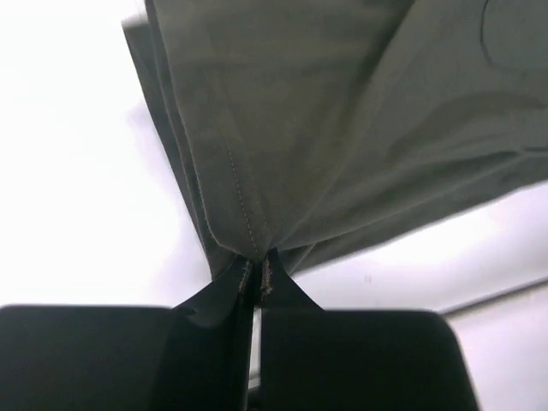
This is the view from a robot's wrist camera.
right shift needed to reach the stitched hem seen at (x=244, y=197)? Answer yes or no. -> no
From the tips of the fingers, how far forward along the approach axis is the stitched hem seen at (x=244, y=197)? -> 3.1 inches
